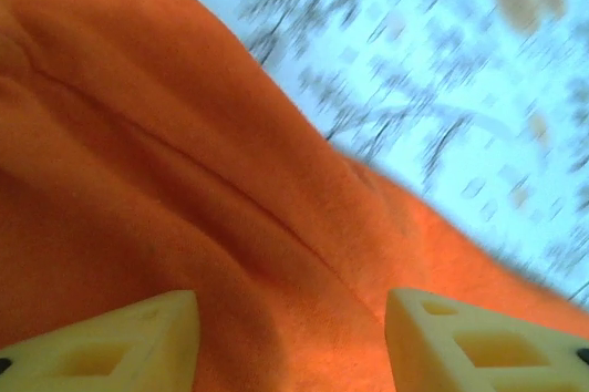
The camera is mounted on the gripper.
Tell me which way, left or right, the TCP should go for the orange cloth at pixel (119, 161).
left
gripper pushed 1.8 in where it points... still short of the orange cloth?
no
Wrist camera view: which way, up or down, to aim the gripper at the orange cloth?
up
